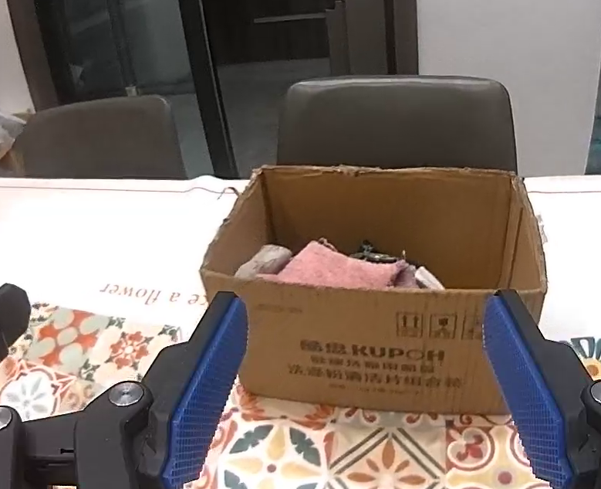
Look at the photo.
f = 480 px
Pick the farther one: the spot at (86, 1) or the spot at (54, 201).
[A] the spot at (54, 201) [B] the spot at (86, 1)
Answer: B
Could you figure out which of the spot at (125, 56) and the spot at (197, 188) is farther away?
[A] the spot at (197, 188) [B] the spot at (125, 56)
Answer: B
From this vantage point, how far off is the spot at (481, 106)?
[A] 35 cm [B] 18 cm [C] 65 cm
Answer: C
